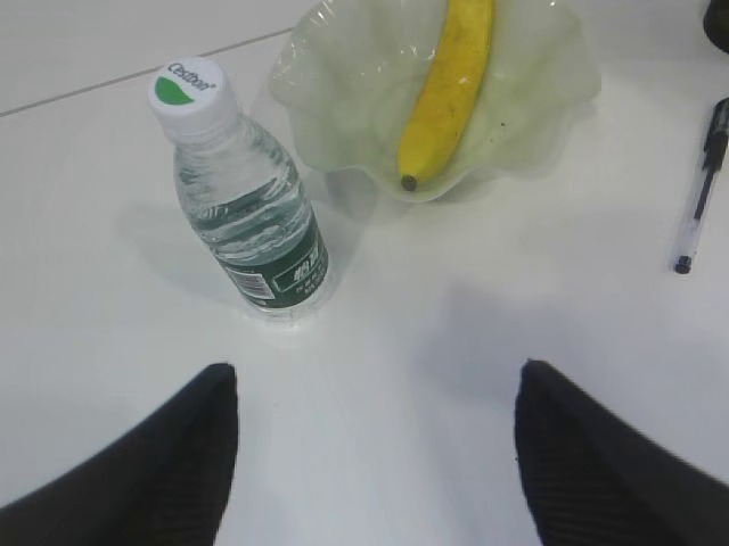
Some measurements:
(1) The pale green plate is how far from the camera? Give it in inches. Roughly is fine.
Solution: 17
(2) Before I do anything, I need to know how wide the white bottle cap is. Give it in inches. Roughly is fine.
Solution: 1
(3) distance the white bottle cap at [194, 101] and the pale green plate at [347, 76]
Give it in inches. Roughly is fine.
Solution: 10
